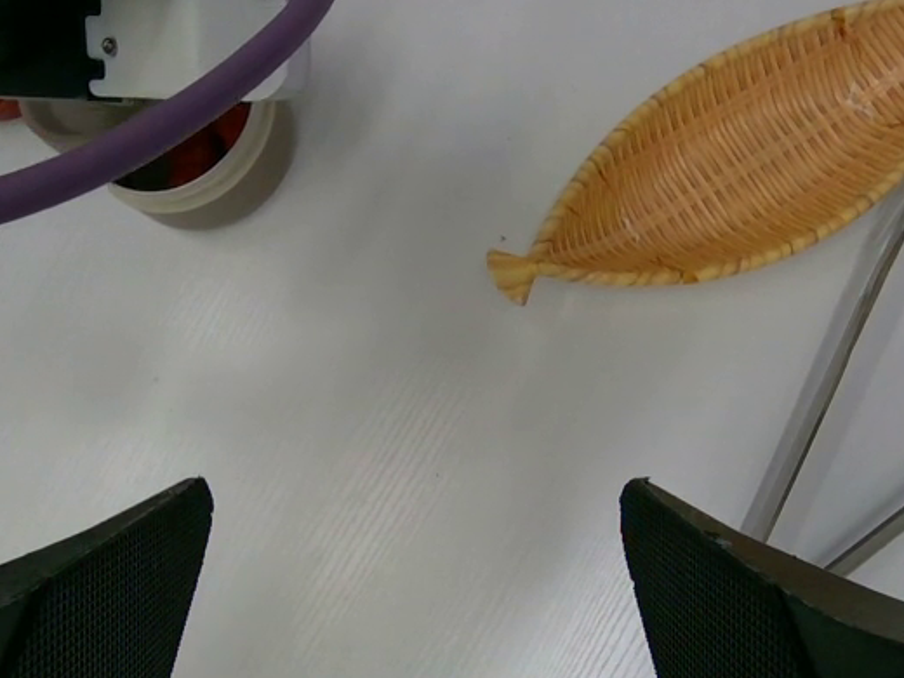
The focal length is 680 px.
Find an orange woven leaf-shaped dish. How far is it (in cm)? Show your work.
Position in the image: (781, 136)
Edges: (705, 63), (798, 250)
Span in the image = sqrt((798 - 705)^2 + (250 - 63)^2) = 209 px
Real span ≈ 10.5 cm
Depth = focal length * real span / span in the image = 680 * 10.5 / 209 = 34.2 cm
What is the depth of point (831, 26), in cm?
32.5
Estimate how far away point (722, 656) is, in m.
0.10
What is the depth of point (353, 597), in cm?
37.0
